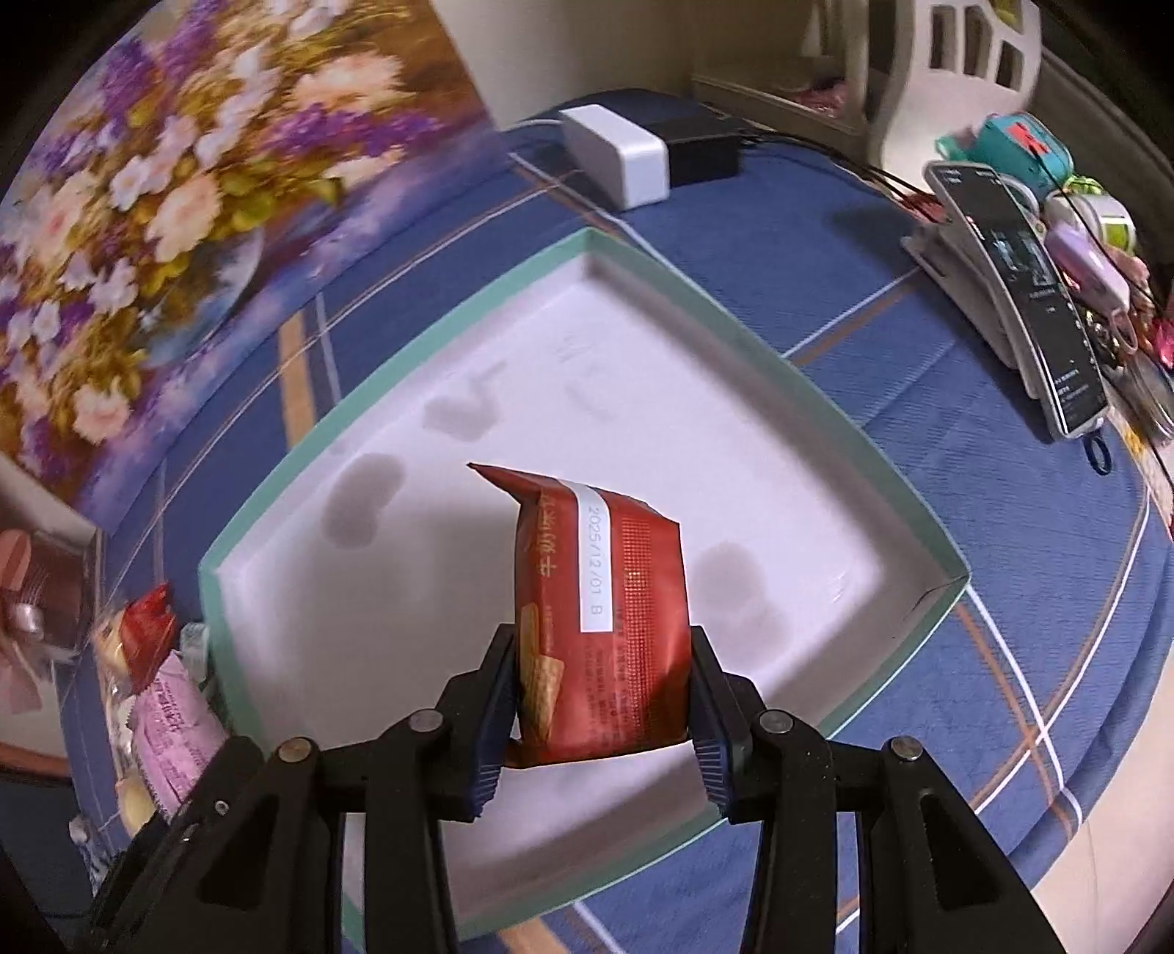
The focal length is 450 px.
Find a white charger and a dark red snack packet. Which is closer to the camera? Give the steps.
White charger: at (617, 151), depth ≈ 20.0 cm
Dark red snack packet: at (602, 624), depth ≈ 9.6 cm
Comparison: 9.6 < 20.0
Closer to the camera: dark red snack packet
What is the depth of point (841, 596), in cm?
15.0
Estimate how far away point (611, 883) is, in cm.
10.9
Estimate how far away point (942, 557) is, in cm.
12.7
